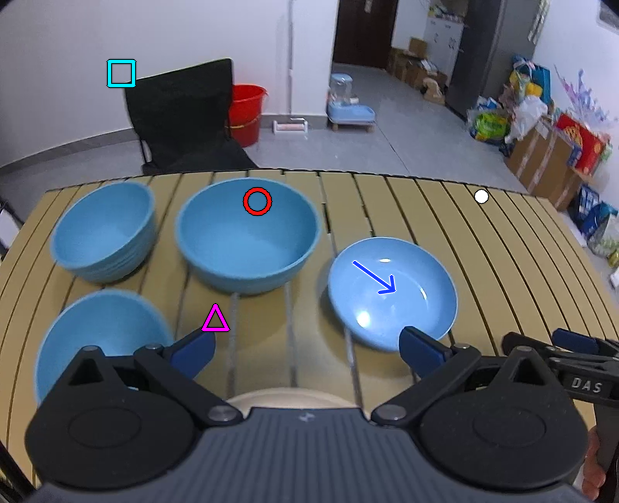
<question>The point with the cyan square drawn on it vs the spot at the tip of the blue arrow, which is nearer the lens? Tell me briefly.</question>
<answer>That would be the spot at the tip of the blue arrow.</answer>
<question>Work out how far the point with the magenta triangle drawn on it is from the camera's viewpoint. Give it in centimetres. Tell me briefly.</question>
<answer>I'd estimate 28.8 cm.</answer>
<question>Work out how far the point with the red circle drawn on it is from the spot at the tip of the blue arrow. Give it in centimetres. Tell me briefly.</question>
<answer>Estimated: 19.0 cm.</answer>
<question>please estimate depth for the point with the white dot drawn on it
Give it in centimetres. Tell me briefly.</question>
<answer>The depth is 47.8 cm.</answer>
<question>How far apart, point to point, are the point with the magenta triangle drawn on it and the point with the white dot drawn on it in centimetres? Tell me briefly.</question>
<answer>approx 50.3 cm</answer>
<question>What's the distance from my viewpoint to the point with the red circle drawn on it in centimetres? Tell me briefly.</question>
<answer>Roughly 33.8 cm.</answer>
